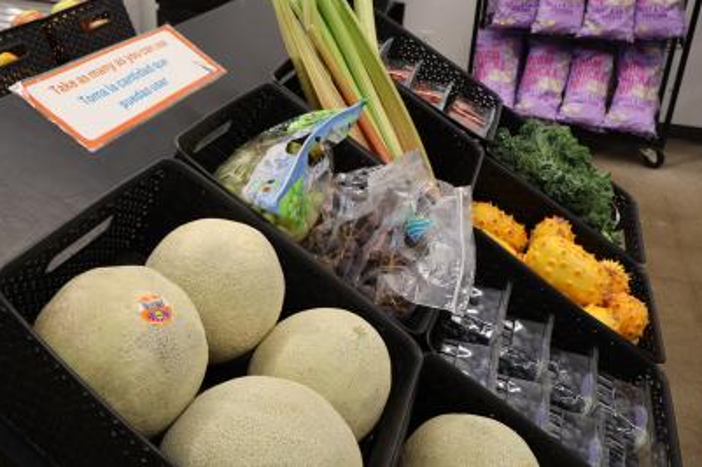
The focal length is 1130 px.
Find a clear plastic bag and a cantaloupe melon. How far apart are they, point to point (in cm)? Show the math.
Clear plastic bag: pixel (400, 236), depth ≈ 130.2 cm
Cantaloupe melon: pixel (130, 341), depth ≈ 98.1 cm
Difference across the image ≈ 27.4 cm
Depth difference = 130.2 - 98.1 = 32.1 cm
Total distance = sqrt(difference across the image^2 + depth difference^2) = sqrt(27.4^2 + 32.1^2) = 42.2 cm
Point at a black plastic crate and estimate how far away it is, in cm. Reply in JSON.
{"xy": [258, 121], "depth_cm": 142.2}
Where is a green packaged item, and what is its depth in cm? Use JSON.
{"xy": [289, 168], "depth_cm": 122.6}
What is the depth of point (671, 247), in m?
3.00
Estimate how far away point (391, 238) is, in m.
1.30
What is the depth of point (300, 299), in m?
1.17
